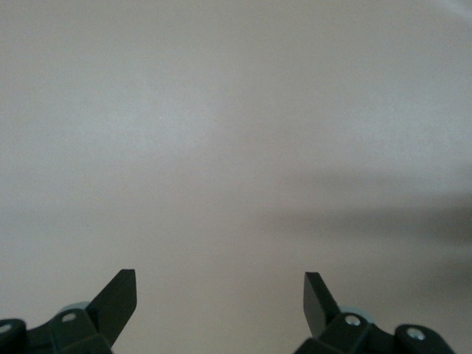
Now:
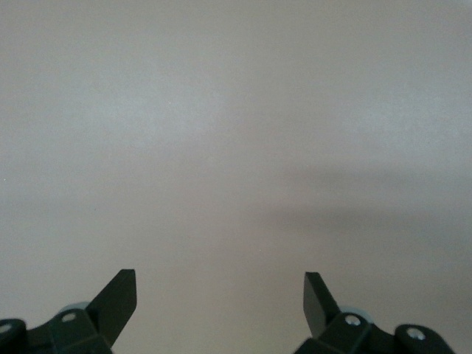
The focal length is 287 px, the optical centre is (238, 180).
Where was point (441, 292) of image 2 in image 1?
[438, 301]
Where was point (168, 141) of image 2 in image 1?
[160, 156]
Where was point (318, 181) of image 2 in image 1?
[310, 191]
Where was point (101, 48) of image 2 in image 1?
[91, 65]
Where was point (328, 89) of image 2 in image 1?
[317, 100]
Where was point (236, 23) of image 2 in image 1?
[224, 38]
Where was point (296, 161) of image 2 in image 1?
[287, 173]
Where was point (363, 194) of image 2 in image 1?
[356, 203]
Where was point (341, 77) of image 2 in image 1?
[329, 87]
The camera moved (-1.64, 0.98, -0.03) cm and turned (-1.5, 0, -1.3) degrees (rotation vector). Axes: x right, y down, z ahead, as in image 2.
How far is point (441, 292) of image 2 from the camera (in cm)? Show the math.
In image 1: (438, 301)
Lens distortion: small
Corrected for the turn = (438, 301) rotated by (1.5, 0, 1.3) degrees = (433, 297)
Parallax in x = 433 - 441 = -8 px, too small to triangulate
Estimated depth ≈ 59.9 cm
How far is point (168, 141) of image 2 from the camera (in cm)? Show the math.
In image 1: (160, 156)
Lens distortion: small
Corrected for the turn = (160, 156) rotated by (1.5, 0, 1.3) degrees = (160, 147)
Parallax in x = 160 - 168 = -8 px, too small to triangulate
Estimated depth ≈ 57.2 cm
